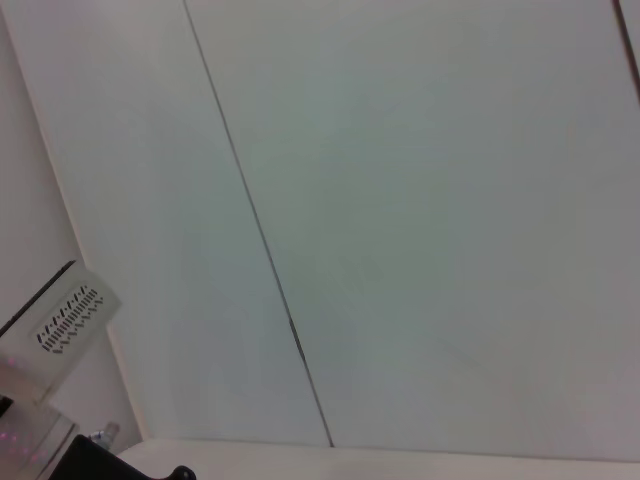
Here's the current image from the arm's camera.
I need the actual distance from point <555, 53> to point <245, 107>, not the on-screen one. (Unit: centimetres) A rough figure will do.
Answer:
Around 33 cm
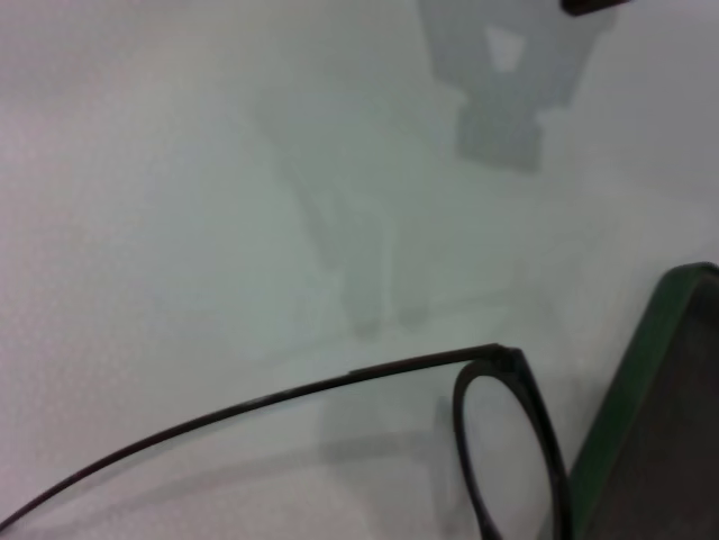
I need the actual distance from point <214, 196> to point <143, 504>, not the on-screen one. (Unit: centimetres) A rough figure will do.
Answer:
Around 8 cm
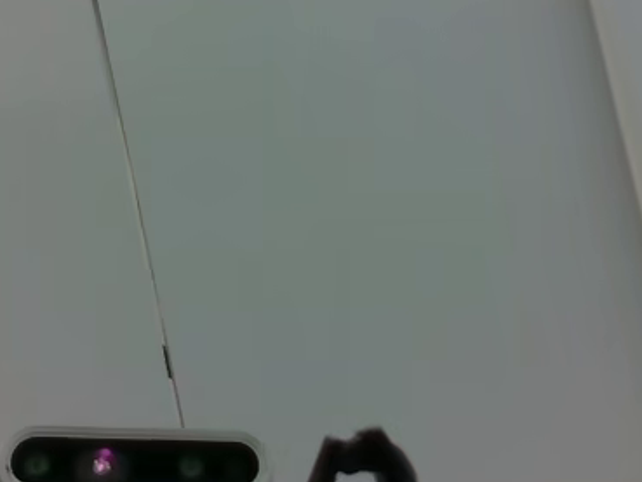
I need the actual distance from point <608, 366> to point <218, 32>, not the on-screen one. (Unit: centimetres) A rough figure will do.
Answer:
Around 41 cm
